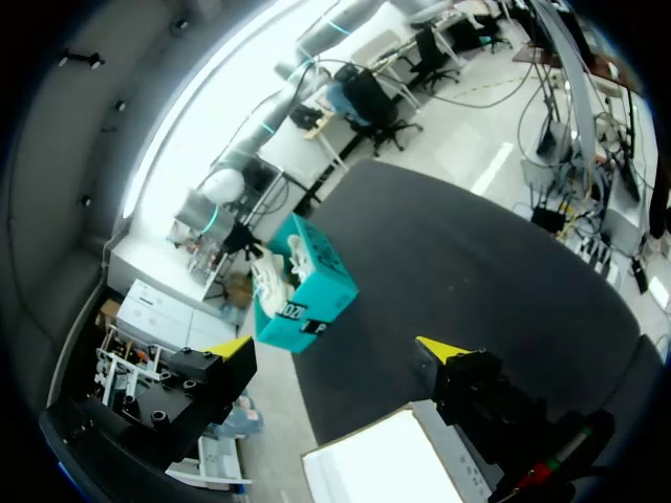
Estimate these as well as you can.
estimated depth of point [486, 305] ... 32.9 centimetres
the teal box located at [310, 305] z distance from camera ... 55.3 centimetres
depth at point [339, 314] ... 60.8 centimetres
